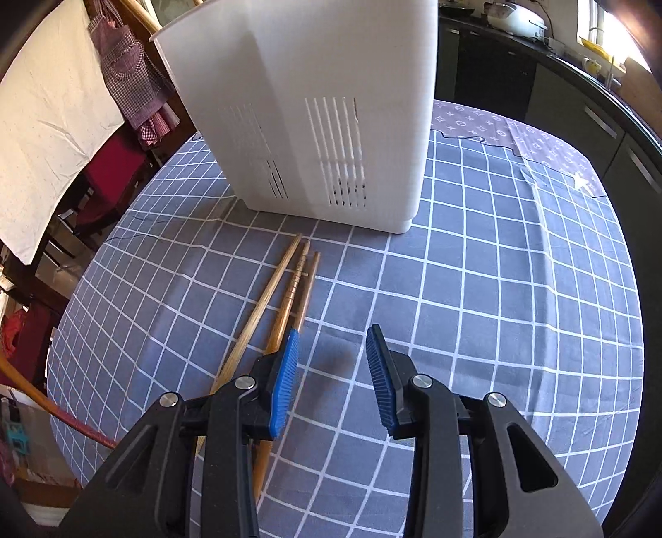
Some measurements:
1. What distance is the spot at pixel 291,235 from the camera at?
about 18.0 centimeters
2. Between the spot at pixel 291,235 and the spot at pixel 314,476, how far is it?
about 15.6 centimeters
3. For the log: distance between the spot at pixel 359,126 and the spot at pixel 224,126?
about 7.9 centimeters
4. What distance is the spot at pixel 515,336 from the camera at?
about 12.0 centimeters
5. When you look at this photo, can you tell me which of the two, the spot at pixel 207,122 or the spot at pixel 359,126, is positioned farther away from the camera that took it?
the spot at pixel 207,122
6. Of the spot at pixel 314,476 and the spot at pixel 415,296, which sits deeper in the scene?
the spot at pixel 415,296
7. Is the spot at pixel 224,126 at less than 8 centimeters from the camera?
no
